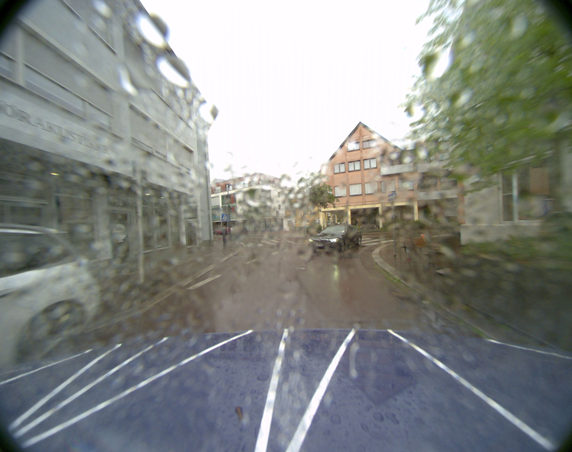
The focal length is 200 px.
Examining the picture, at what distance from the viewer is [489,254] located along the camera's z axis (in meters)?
3.10

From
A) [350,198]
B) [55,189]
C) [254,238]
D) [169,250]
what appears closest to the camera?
[55,189]

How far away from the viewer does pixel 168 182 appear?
8.90 m

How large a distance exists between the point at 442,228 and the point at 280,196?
31.8 meters

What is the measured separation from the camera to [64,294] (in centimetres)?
243

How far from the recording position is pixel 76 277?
260 centimetres

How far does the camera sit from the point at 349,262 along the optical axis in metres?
8.48

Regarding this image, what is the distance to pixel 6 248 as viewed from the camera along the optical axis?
2.10 m

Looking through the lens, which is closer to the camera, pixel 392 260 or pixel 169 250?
pixel 392 260

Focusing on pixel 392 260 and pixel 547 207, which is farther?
pixel 392 260

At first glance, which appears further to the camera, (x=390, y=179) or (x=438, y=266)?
(x=390, y=179)

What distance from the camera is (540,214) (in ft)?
19.0

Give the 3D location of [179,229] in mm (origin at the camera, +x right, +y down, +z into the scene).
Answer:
(-6170, 84, 11532)

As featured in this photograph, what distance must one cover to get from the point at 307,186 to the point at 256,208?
20737 mm

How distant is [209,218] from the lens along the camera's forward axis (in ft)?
61.0

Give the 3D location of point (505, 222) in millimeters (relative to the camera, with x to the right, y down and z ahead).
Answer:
(7382, -198, 6794)

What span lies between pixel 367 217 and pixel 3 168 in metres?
34.0

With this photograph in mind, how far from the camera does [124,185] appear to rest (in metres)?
7.42

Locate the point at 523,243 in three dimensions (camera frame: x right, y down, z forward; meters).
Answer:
(3.70, 0.24, 3.14)

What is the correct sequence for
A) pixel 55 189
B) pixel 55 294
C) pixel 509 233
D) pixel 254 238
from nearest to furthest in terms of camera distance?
pixel 55 294
pixel 55 189
pixel 509 233
pixel 254 238

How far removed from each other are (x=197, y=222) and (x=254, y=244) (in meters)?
5.25

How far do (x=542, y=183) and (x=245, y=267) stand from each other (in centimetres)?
1343

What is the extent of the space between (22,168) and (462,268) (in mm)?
9111
